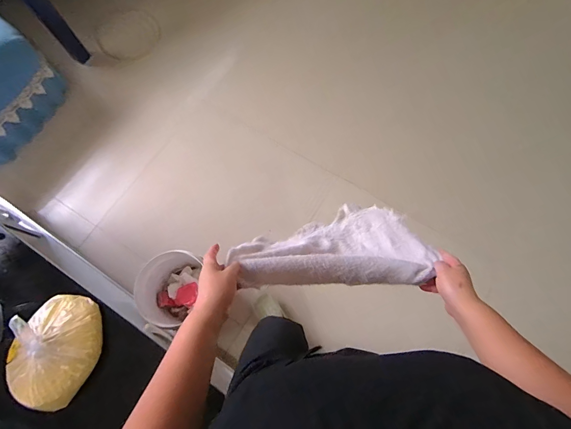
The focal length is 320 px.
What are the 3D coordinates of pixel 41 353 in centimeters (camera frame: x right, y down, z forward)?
(-59.7, 34.0, 77.5)

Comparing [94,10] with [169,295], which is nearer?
[169,295]

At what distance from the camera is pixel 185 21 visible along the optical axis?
2.034 metres

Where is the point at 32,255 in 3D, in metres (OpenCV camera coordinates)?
(-0.831, 0.135, 1.043)

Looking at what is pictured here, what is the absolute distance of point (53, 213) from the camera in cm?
151.0

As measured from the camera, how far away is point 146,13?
1.895 meters

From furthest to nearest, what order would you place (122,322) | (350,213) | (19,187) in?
1. (19,187)
2. (122,322)
3. (350,213)

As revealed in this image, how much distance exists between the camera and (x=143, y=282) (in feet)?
3.722

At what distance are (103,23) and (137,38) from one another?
0.197 m

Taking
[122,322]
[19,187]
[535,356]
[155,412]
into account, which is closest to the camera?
[155,412]

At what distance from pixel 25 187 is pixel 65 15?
35.23 inches

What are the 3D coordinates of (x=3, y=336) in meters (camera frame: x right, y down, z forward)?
(-0.773, 0.333, 0.869)

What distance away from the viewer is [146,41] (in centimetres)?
197.0

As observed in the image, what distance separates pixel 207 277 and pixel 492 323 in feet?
1.396

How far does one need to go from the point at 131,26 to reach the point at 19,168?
1017mm

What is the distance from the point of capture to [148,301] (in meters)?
1.139

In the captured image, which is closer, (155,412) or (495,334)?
(155,412)

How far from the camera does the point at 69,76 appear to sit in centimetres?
174.3

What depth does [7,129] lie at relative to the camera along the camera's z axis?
147.6 cm

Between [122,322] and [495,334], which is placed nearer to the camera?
[495,334]

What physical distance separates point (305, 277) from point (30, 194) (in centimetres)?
177.9

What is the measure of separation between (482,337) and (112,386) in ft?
2.987

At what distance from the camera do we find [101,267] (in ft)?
4.798
